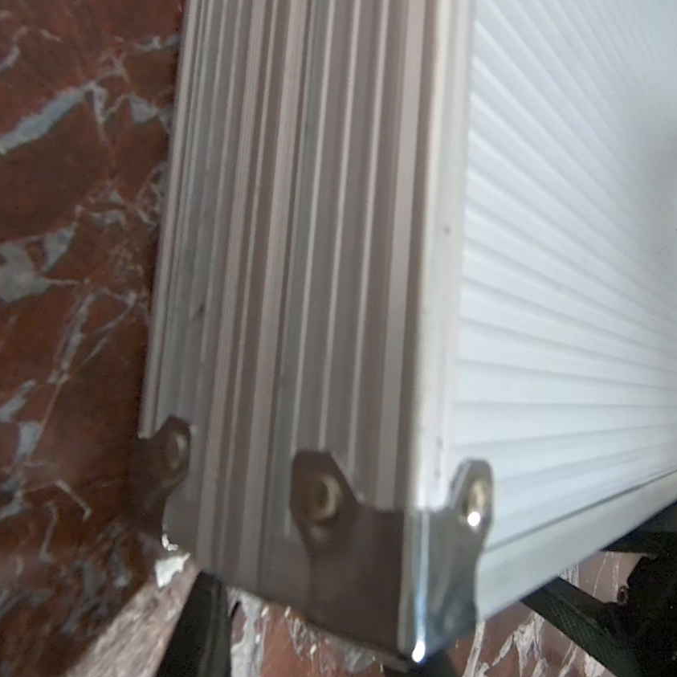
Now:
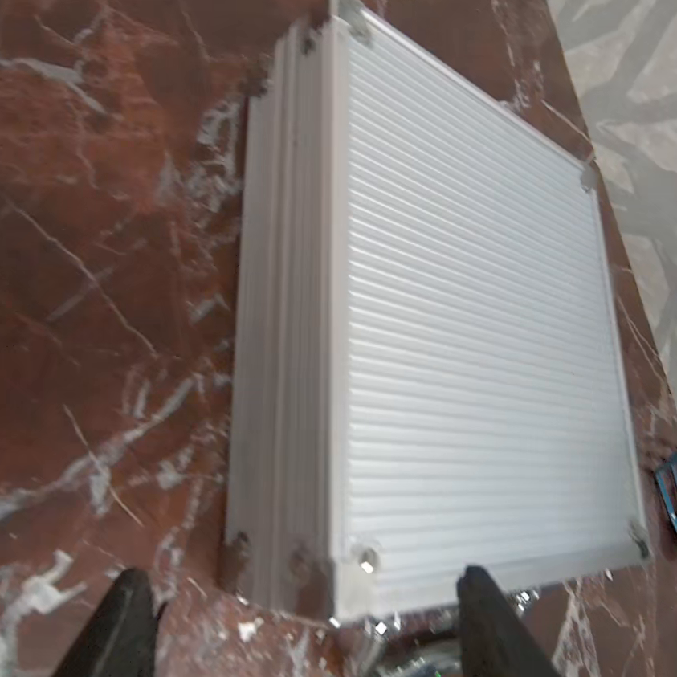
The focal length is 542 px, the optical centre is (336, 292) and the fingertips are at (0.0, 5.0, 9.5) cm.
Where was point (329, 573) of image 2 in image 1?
[408, 541]
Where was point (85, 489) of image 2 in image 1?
out of view
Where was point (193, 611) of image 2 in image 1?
[60, 541]
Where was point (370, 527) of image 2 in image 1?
[476, 441]
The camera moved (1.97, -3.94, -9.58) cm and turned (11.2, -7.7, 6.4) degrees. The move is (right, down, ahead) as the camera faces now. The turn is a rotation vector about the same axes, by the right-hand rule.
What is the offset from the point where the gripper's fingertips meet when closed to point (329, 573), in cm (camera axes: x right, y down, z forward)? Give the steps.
In image 1: (408, 541)
Lens distortion: small
With the camera's turn undone = (408, 541) rotated by (-11.2, 7.7, -6.4) degrees = (536, 679)
Shift in x = 536 - 329 = 207 px
Pixels from centre = 536 - 336 = 200 px
Depth = (focal length × move right - pixels from centre × move ahead) / shift = (542 × 1.97 - 200 × (-9.58)) / 207 = (1067.74 - (-1916)) / 207 = 2983.74 / 207 = 14.4 cm
Right of the camera ≈ -0.2 cm
Down from the camera ≈ 7.0 cm
Offset = (right, down, depth) - fingertips = (-0.2, 7.0, 14.4) - (0.0, 5.0, 9.5) = (-0.2, 2.0, 4.9) cm
If I closed now, would that point be between the fingertips? no
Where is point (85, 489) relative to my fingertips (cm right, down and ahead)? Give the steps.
In image 1: out of view, so can't triangulate
Depth ≈ 17.0 cm
Right of the camera ≈ -7.9 cm
Down from the camera ≈ 5.8 cm
Offset = (right, down, depth) - fingertips = (-7.9, 5.8, 17.0) - (0.0, 5.0, 9.5) = (-7.9, 0.8, 7.5) cm
If I closed now, would that point be between the fingertips? no
